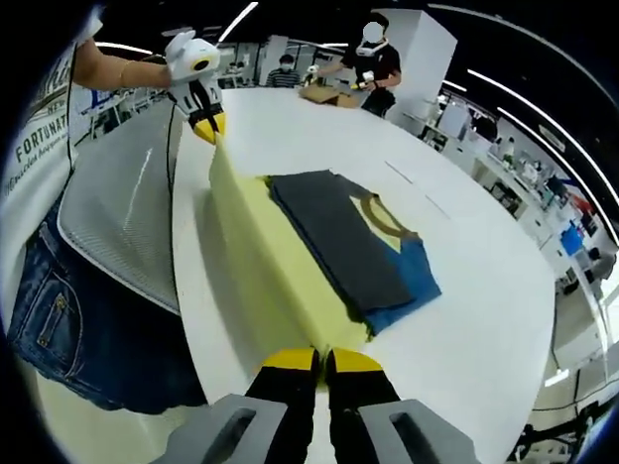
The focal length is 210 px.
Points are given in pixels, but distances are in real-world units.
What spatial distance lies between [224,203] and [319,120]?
0.747m

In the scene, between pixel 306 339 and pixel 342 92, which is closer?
pixel 306 339

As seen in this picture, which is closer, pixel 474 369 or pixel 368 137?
pixel 474 369

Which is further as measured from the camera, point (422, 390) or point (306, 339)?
point (422, 390)

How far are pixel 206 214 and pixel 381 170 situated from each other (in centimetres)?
45.5

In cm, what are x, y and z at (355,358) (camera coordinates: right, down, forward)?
(2.2, 6.2, 8.8)

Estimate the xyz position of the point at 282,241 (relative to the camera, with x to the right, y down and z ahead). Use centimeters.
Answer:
(-3.8, 1.3, 29.0)

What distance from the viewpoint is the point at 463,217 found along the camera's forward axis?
1.558 ft

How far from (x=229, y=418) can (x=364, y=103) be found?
5.797 ft

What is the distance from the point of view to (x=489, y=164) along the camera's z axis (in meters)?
1.645

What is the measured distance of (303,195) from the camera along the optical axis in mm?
364

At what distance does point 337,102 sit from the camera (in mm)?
1147

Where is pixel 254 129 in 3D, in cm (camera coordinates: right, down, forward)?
(-18.1, -33.6, 61.2)

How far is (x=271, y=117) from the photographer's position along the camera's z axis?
74.7cm

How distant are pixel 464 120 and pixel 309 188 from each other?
2.416 meters

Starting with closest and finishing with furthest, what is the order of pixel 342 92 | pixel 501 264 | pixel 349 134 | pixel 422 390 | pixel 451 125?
pixel 422 390
pixel 501 264
pixel 349 134
pixel 342 92
pixel 451 125

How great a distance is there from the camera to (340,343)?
0.200 meters

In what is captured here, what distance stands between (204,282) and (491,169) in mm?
2560

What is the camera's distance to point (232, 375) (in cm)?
16.0

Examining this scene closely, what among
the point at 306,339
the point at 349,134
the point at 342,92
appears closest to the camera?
the point at 306,339

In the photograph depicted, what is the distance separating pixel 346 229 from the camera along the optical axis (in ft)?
1.067

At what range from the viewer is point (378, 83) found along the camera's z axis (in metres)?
1.155

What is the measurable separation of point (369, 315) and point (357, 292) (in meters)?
0.032
